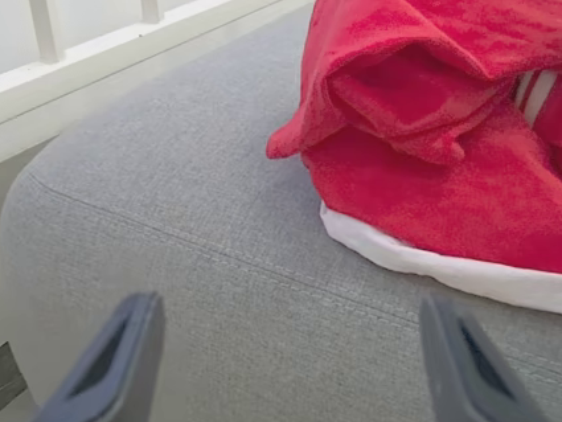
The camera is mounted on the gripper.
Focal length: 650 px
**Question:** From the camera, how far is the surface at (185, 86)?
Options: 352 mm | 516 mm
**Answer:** 516 mm

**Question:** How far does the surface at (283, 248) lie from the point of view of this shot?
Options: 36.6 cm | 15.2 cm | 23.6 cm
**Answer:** 36.6 cm

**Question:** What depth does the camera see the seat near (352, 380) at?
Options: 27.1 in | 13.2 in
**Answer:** 13.2 in

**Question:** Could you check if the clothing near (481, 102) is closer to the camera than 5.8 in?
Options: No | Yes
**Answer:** No

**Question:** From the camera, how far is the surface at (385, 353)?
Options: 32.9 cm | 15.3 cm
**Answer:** 32.9 cm

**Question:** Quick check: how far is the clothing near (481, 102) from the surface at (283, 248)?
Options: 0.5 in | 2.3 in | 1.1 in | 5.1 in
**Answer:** 5.1 in

